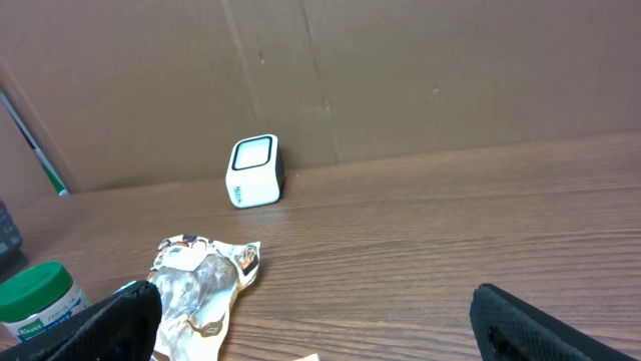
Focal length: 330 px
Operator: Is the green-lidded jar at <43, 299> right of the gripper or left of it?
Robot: Left
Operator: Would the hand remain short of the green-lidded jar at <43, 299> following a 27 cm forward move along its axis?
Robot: No
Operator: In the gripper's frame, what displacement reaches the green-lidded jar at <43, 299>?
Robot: Left: 28.1 cm; down: 17.7 cm; forward: 17.4 cm
